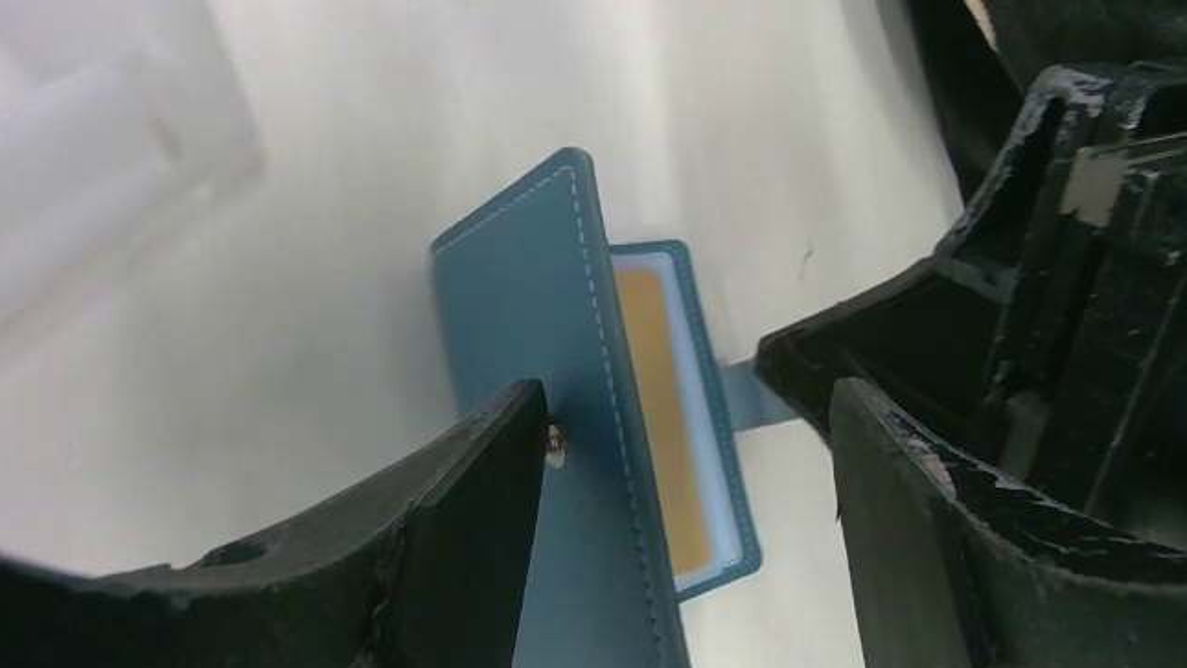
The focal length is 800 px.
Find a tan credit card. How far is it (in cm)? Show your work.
Position in the image: (645, 317)
Endpoints: (637, 269), (692, 571)
Span in the image = √((692 - 637)² + (571 - 269)²) = 307 px
Physical span ≈ 8.8 cm
Distance from the camera = focal length × physical span / span in the image = 800 × 8.8 / 307 = 22.9 cm
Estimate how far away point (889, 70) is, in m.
0.37
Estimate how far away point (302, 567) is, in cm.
6.6
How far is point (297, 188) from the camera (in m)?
0.19
